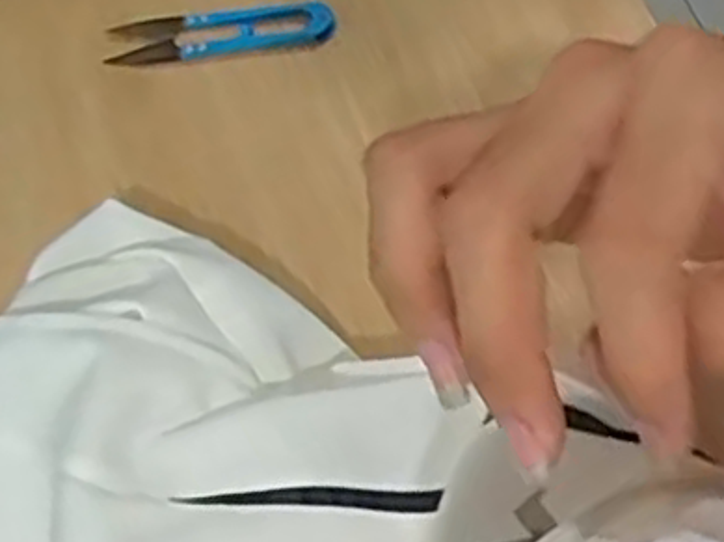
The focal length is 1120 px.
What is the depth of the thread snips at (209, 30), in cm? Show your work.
Opposite edges: (117, 45), (337, 23)
Actual size: about 11.7 cm
Apparent size = sqrt((337 - 117)^2 + (45 - 23)^2) = 221 px
Distance from the camera = focal length * actual size / apparent size = 1120 * 11.7 / 221 = 59.3 cm
